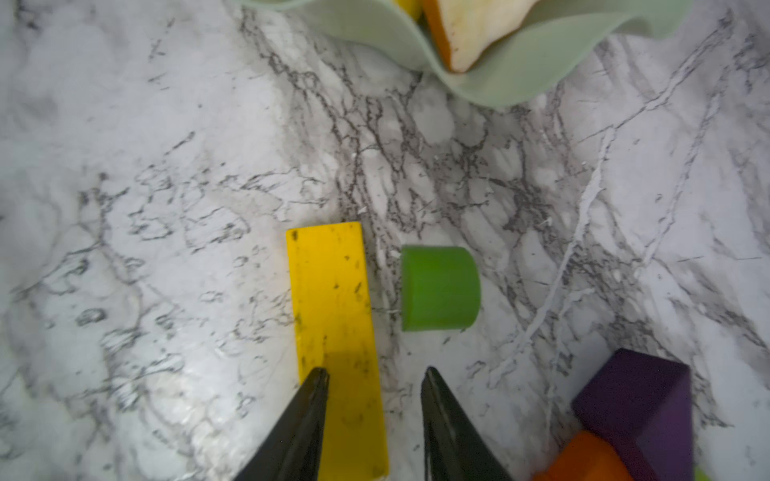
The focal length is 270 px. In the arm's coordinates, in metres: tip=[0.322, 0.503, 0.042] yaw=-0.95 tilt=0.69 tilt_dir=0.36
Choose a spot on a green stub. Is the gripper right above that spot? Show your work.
Green stub: pixel (440, 287)
Spot straight below the gripper: (373, 381)
Gap right in the picture ~ 0.026 m
Gap up in the picture ~ 0.033 m
Picture right, in the arm's axes = (cos(yaw), sin(yaw)) = (cos(-0.95), sin(-0.95)) = (0.582, -0.813)
Picture up, in the arm's axes = (-sin(yaw), cos(yaw)) = (0.813, 0.582)
Move = gap right * picture right + gap up * picture up = 0.026 * (0.582, -0.813) + 0.033 * (0.813, 0.582) = (0.042, -0.002) m
Target = tip + move = (0.322, 0.503) + (0.042, -0.002) = (0.364, 0.501) m
Distance to move = sqrt(0.042**2 + (-0.002)**2) = 0.042 m
Lined up (within 0.02 m)? 0.042 >= 0.02, so no
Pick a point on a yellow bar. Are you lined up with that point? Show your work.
Yellow bar: pixel (333, 317)
Spot straight below the gripper: (373, 381)
Gap right in the picture ~ -0.016 m
Gap up in the picture ~ 0.022 m
Picture right, in the arm's axes = (cos(yaw), sin(yaw)) = (cos(-0.95), sin(-0.95)) = (0.582, -0.813)
Picture up, in the arm's axes = (-sin(yaw), cos(yaw)) = (0.813, 0.582)
Move = gap right * picture right + gap up * picture up = -0.016 * (0.582, -0.813) + 0.022 * (0.813, 0.582) = (0.009, 0.026) m
Target = tip + move = (0.322, 0.503) + (0.009, 0.026) = (0.331, 0.529) m
Distance to move = sqrt(0.009**2 + 0.026**2) = 0.028 m
Lined up (within 0.02 m)? 0.028 >= 0.02, so no
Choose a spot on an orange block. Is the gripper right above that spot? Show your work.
Orange block: pixel (584, 457)
Spot straight below the gripper: (373, 381)
Gap right in the picture ~ 0.097 m
Gap up in the picture ~ -0.035 m
Picture right, in the arm's axes = (cos(yaw), sin(yaw)) = (cos(-0.95), sin(-0.95)) = (0.582, -0.813)
Picture up, in the arm's axes = (-sin(yaw), cos(yaw)) = (0.813, 0.582)
Move = gap right * picture right + gap up * picture up = 0.097 * (0.582, -0.813) + (-0.035) * (0.813, 0.582) = (0.028, -0.099) m
Target = tip + move = (0.322, 0.503) + (0.028, -0.099) = (0.350, 0.404) m
Distance to move = sqrt(0.028**2 + (-0.099)**2) = 0.103 m
Lined up (within 0.02 m)? 0.103 >= 0.02, so no
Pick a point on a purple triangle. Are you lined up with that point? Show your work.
Purple triangle: pixel (638, 395)
Spot straight below the gripper: (373, 381)
Gap right in the picture ~ 0.116 m
Gap up in the picture ~ -0.009 m
Picture right, in the arm's axes = (cos(yaw), sin(yaw)) = (cos(-0.95), sin(-0.95)) = (0.582, -0.813)
Picture up, in the arm's axes = (-sin(yaw), cos(yaw)) = (0.813, 0.582)
Move = gap right * picture right + gap up * picture up = 0.116 * (0.582, -0.813) + (-0.009) * (0.813, 0.582) = (0.060, -0.100) m
Target = tip + move = (0.322, 0.503) + (0.060, -0.100) = (0.382, 0.403) m
Distance to move = sqrt(0.060**2 + (-0.100)**2) = 0.117 m
Lined up (within 0.02 m)? 0.117 >= 0.02, so no
